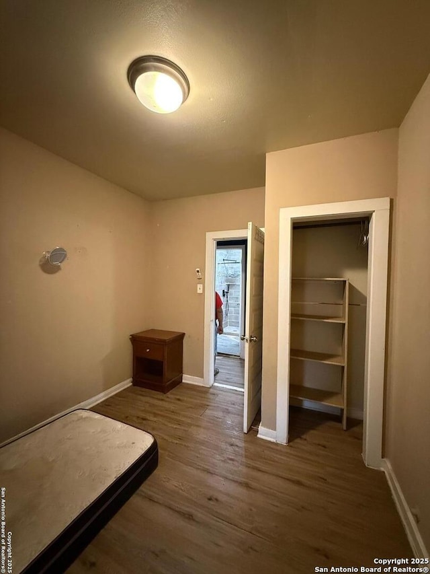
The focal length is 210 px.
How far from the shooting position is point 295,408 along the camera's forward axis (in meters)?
2.49

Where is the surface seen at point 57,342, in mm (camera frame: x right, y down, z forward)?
(-1555, 544, 2111)

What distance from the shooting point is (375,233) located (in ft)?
5.37

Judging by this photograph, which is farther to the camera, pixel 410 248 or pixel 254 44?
pixel 410 248

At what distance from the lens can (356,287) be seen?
229cm

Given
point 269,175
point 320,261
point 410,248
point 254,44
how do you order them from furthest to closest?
point 320,261
point 269,175
point 410,248
point 254,44

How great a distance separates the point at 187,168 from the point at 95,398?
2773 millimetres

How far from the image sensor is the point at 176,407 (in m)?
2.44

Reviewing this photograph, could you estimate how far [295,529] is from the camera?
124 centimetres

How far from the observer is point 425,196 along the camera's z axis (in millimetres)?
1222

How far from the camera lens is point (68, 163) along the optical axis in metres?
2.16

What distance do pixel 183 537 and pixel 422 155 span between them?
2576 millimetres

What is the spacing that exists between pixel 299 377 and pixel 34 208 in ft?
10.6

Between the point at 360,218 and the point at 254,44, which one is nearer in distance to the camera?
the point at 254,44

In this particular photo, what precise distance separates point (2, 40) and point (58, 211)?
1238 mm

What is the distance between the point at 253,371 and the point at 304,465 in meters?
0.79

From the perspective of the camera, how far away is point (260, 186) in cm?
264

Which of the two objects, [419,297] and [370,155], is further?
[370,155]

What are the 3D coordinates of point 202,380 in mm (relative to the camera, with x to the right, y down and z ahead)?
(-173, 1303, 2986)

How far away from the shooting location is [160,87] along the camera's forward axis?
1.23 metres

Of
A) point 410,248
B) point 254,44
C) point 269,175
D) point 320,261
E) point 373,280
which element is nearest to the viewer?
point 254,44

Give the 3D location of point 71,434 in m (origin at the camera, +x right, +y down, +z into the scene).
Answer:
(-1.14, 1.17, 1.71)

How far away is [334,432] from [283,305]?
1364 millimetres
